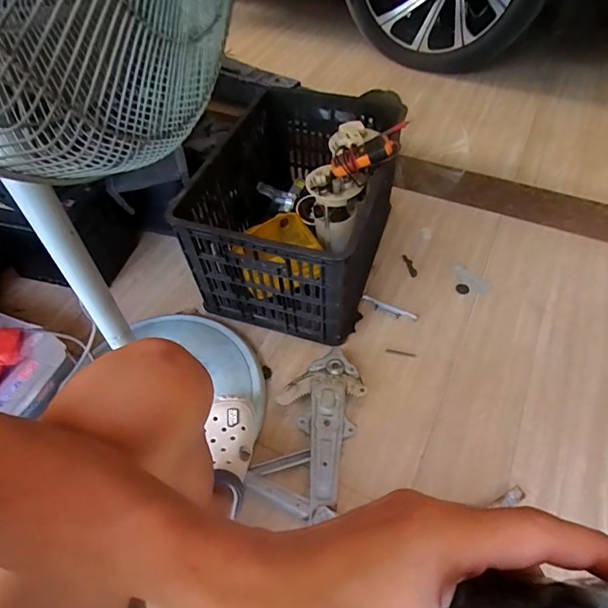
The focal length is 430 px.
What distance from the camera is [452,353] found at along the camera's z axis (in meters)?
0.856

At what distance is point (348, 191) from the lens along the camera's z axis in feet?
2.714

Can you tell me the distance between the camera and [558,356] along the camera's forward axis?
832 mm

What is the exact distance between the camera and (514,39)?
134.8 centimetres

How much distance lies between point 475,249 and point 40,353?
0.916m

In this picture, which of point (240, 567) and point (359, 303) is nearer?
point (240, 567)

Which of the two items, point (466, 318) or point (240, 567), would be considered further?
point (466, 318)

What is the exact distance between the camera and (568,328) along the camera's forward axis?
0.872 m

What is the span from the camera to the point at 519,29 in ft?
4.356

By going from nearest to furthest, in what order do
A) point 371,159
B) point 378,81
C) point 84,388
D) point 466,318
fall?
point 84,388
point 371,159
point 466,318
point 378,81

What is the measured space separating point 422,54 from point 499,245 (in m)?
0.836

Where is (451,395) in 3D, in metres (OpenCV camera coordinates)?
(0.274, 0.170, 0.807)

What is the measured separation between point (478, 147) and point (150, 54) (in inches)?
46.78

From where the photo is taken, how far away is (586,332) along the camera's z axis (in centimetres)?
86.4

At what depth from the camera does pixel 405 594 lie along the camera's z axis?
15.2 cm

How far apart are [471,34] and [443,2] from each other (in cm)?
13.1

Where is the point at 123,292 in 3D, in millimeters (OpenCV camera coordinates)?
(-406, -26, 978)

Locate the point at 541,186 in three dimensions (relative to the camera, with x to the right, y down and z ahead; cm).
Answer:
(61.2, -30.3, 112.0)

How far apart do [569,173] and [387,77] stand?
67.8cm

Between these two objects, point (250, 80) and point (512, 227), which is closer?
point (512, 227)

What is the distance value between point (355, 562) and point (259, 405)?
2.108 feet

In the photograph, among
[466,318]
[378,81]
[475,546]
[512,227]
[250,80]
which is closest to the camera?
[475,546]

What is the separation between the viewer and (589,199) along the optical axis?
1.081m
